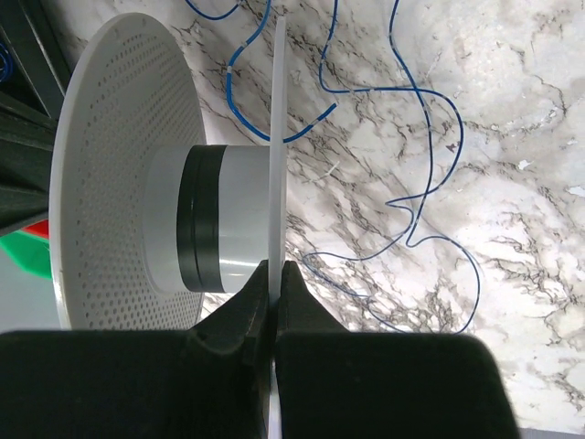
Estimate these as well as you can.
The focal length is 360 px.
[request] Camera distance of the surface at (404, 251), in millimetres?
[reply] 334 millimetres
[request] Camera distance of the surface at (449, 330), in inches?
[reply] 16.0 inches
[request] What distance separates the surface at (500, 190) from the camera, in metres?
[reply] 0.254 metres
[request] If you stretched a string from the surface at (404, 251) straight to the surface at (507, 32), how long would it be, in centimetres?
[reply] 19.6 centimetres
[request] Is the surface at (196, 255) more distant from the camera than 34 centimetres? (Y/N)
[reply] N
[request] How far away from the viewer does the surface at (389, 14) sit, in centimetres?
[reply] 19.5 centimetres
